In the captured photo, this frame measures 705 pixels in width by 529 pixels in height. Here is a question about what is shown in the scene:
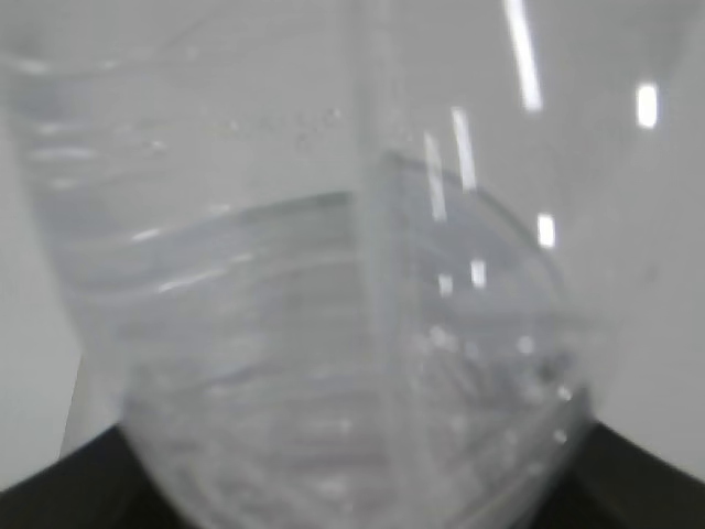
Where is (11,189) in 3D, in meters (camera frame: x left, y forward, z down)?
(0.249, 0.396, -0.040)

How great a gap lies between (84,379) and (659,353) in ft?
1.268

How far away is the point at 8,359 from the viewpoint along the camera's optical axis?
1.250 ft

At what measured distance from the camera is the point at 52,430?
1.369 feet

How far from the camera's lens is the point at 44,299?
1.311 ft

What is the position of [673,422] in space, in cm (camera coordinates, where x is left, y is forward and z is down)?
(-16.7, 28.5, 9.3)

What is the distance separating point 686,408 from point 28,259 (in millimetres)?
437

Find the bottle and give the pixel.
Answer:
[329,320]

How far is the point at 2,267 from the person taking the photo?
388mm

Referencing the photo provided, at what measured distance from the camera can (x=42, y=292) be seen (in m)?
0.400

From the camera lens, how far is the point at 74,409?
1.364 ft

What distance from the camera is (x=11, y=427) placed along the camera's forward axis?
37.8 cm

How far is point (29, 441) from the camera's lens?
394 millimetres
